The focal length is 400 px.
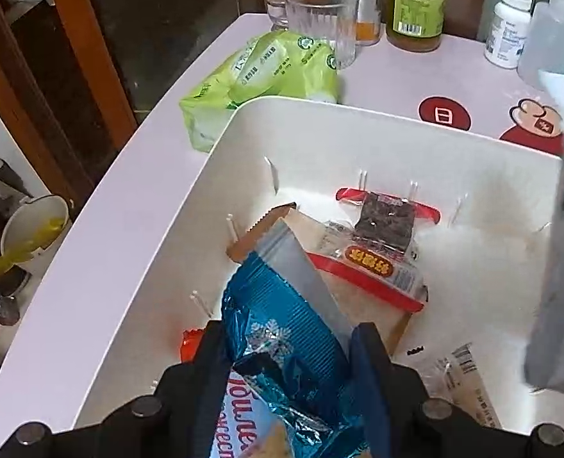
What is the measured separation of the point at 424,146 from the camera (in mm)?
240

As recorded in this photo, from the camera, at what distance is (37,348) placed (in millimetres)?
251

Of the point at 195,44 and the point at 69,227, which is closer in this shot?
the point at 195,44

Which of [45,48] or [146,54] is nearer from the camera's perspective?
[146,54]

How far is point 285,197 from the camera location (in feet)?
1.019

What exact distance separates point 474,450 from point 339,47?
1.428 ft

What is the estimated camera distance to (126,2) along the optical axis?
61.1 cm

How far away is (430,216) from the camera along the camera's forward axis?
0.276 metres

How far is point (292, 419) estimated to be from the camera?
0.363 feet

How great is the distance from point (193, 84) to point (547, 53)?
1.396ft

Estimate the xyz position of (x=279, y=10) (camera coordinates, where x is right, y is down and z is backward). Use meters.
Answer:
(-0.003, -0.266, -0.428)

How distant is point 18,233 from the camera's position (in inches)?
42.58

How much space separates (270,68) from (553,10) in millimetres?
336

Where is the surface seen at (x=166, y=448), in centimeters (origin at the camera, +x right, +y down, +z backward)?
(-2.4, 4.5, -6.9)

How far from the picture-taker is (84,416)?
144mm

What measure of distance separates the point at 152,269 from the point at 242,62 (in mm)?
209

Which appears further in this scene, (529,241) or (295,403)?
(529,241)

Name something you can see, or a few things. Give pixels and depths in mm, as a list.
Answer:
- blue snack packet [282,338]: 112 mm
- white bin [185,210]: 206 mm
